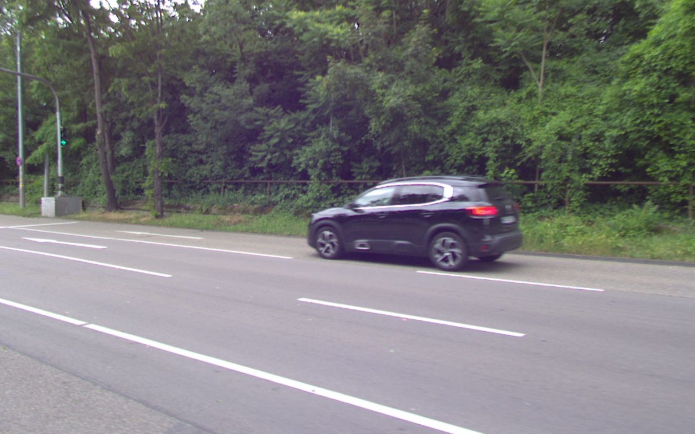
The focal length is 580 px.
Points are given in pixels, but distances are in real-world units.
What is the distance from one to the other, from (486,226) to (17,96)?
31.7 meters

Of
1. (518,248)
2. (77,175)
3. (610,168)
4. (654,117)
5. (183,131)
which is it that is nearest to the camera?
(518,248)

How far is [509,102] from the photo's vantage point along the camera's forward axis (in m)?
15.2

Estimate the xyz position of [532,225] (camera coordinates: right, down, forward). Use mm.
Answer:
(2893, 116, 9593)

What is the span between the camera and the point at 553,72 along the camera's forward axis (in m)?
15.6

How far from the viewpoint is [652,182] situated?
13775 millimetres

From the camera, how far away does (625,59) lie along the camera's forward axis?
50.9 ft

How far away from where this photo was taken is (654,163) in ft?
45.1

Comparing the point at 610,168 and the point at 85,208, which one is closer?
the point at 610,168

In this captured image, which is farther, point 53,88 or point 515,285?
point 53,88

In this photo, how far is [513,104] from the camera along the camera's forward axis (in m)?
15.2

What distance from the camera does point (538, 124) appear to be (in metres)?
15.0

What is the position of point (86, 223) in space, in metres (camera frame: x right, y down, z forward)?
(-10.99, 0.31, 23.26)

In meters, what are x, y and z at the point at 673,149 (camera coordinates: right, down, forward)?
(7.00, -1.45, 13.43)

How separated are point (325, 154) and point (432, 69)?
15.0ft

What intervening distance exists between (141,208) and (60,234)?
6512 millimetres

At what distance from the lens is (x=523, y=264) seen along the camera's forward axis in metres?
10.0

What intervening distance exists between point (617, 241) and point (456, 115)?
18.0ft

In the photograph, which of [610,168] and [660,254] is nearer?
[660,254]

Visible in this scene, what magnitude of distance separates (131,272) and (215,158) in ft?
41.5

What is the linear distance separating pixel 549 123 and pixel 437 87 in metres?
3.17

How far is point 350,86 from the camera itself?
16.4m

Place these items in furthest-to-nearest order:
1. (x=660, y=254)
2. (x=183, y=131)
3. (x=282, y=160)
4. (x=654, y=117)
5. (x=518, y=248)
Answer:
(x=183, y=131) → (x=282, y=160) → (x=654, y=117) → (x=660, y=254) → (x=518, y=248)
